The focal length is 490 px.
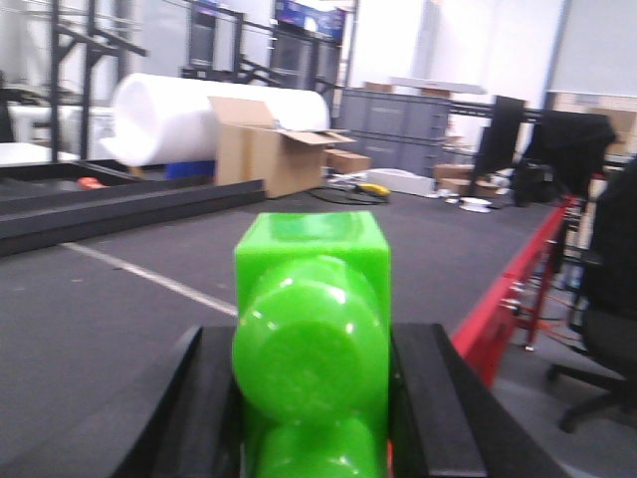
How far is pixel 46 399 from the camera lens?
24.19 inches

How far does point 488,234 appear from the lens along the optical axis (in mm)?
1682

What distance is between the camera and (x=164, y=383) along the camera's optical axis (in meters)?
0.092

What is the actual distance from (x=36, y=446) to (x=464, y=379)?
1.898 ft

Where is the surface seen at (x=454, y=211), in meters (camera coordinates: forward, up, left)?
(2.002, 0.021, -0.599)

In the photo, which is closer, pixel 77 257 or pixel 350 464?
pixel 350 464

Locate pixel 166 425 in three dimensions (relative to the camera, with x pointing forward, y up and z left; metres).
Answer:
(0.087, -0.037, 0.025)

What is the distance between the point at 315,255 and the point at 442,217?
1833 mm

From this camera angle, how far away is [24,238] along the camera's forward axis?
3.446 feet

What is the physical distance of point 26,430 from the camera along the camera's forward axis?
1.824 ft

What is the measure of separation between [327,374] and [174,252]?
1140 mm

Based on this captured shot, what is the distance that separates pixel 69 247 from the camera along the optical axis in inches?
44.14

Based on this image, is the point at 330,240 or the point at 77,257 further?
the point at 77,257

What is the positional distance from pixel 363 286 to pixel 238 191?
1558 millimetres

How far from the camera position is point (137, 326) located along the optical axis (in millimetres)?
822

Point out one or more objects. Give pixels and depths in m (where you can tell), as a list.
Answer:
- dark grey conveyor (119, 298): 0.909 m
- white roll (169, 114)
- bright green block (312, 270): 0.092 m
- cardboard box (270, 153): 1.725 m

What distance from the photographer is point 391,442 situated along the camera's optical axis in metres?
0.097

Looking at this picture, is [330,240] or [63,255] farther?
[63,255]
